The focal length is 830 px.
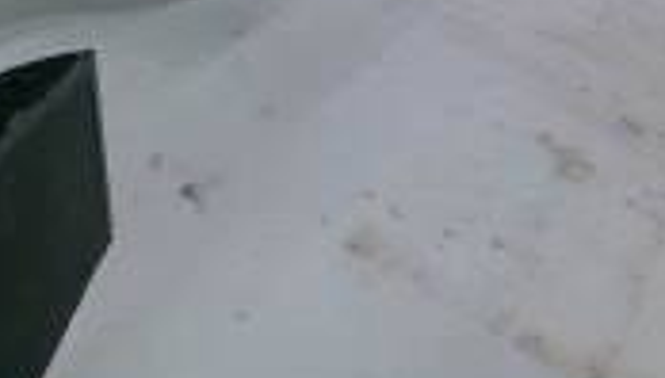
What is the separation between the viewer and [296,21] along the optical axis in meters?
0.299

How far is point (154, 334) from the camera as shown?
21.1cm

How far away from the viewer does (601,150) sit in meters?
0.266

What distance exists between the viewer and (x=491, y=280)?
230 mm

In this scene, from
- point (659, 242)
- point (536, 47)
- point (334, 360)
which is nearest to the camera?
point (334, 360)

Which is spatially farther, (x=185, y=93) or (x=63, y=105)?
(x=185, y=93)

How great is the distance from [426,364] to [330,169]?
6.8cm

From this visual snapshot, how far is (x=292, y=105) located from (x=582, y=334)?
0.370 feet

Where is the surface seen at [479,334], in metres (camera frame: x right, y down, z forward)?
(0.038, 0.037, 0.218)

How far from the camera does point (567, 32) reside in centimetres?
30.8

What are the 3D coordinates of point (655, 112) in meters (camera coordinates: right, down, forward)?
(0.110, -0.026, 0.281)

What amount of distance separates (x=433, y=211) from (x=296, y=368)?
0.064 metres

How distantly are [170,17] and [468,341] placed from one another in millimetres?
158

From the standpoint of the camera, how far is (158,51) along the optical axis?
28.2 centimetres

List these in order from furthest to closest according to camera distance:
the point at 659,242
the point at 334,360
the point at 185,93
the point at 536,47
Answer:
the point at 536,47 → the point at 185,93 → the point at 659,242 → the point at 334,360

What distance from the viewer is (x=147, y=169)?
0.246 metres

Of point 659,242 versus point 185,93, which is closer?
point 659,242

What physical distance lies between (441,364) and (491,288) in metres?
0.028

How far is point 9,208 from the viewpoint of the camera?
3.13 inches

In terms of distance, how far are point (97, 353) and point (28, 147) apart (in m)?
0.133

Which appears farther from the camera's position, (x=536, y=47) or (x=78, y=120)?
(x=536, y=47)

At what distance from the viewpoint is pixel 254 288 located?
22.2 centimetres

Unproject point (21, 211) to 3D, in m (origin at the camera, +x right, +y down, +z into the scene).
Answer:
(-0.030, 0.002, 0.082)
